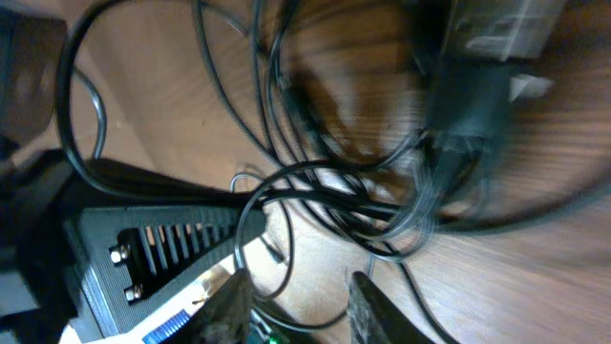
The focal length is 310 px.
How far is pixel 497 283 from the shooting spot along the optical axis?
0.380 ft

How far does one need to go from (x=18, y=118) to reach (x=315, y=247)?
0.609 ft

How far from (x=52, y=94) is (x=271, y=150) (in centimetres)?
11.8

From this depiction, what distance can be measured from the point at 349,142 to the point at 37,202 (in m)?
0.120

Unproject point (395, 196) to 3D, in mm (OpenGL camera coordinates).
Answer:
(41, -11, -136)

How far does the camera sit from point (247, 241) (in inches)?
6.04

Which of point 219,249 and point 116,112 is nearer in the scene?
point 219,249

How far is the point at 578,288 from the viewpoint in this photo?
0.304 ft

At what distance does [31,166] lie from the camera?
13.1cm

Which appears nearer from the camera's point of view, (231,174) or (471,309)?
(471,309)

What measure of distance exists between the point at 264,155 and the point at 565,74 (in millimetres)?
175

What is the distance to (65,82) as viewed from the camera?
0.122m

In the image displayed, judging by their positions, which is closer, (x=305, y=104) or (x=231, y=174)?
(x=305, y=104)

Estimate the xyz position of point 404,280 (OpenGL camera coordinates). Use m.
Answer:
(0.054, -0.058, -0.164)

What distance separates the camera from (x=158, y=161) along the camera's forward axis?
68.6 centimetres

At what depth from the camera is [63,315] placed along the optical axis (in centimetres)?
10.9

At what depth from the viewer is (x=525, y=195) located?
9.1 centimetres
